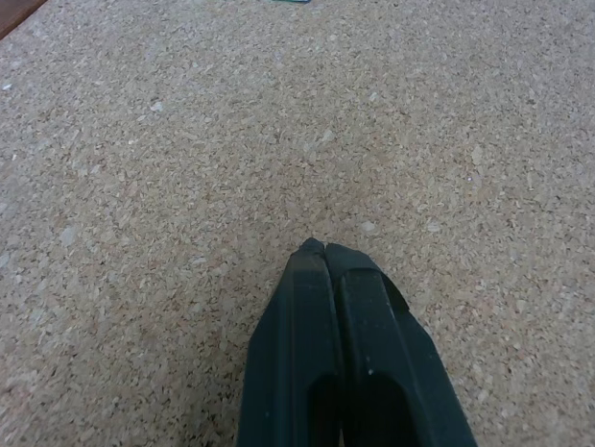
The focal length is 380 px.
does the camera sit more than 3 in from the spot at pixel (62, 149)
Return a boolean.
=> true
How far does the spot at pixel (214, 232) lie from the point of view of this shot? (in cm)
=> 11.1
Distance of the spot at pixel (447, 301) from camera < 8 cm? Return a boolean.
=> false
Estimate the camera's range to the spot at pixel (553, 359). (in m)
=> 0.096
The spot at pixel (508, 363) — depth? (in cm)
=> 9.5
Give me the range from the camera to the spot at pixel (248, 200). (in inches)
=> 4.6
